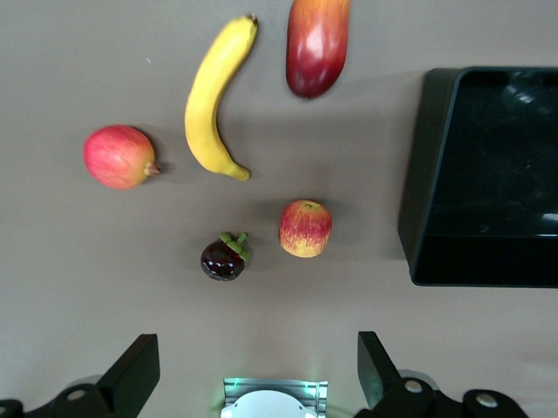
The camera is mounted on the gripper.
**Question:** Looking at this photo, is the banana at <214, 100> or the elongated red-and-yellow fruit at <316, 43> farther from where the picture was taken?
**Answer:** banana

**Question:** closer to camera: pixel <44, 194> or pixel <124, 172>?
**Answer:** pixel <124, 172>

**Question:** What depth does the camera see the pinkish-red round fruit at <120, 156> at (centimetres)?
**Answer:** 38.4

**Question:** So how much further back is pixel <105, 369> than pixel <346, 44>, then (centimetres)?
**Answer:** 29.6

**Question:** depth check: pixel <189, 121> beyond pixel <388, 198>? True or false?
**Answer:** False

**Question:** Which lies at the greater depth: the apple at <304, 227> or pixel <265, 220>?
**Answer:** pixel <265, 220>

